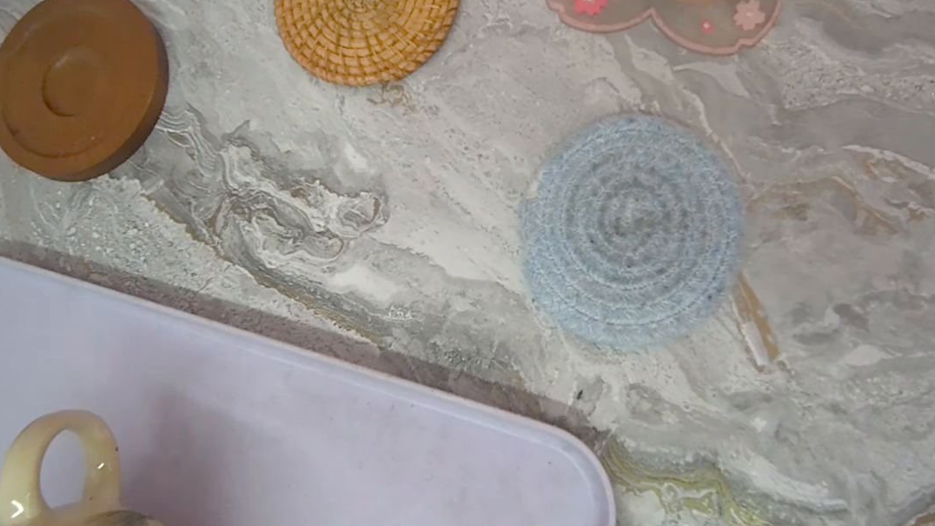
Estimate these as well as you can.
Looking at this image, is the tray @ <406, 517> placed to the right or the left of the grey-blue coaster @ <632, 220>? left
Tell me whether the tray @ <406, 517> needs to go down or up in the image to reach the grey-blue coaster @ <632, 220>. up
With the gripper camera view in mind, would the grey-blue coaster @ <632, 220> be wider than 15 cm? nope
